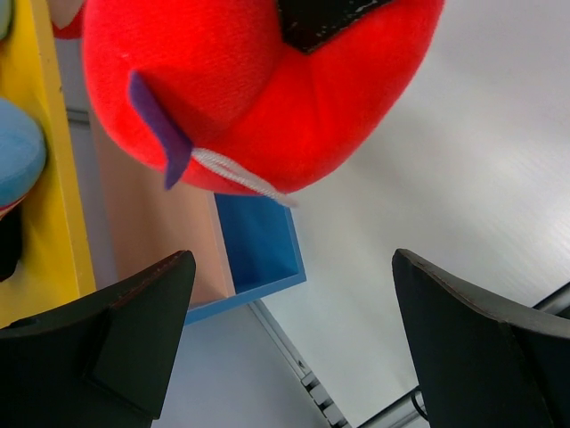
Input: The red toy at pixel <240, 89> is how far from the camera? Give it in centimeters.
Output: 10 centimeters
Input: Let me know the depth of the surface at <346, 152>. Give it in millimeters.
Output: 132 millimeters
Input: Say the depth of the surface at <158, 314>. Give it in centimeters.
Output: 11 centimeters
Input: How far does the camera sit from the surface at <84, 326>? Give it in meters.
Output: 0.07 meters
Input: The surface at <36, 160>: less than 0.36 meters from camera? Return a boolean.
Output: true
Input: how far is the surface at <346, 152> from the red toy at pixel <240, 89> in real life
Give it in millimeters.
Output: 49 millimeters
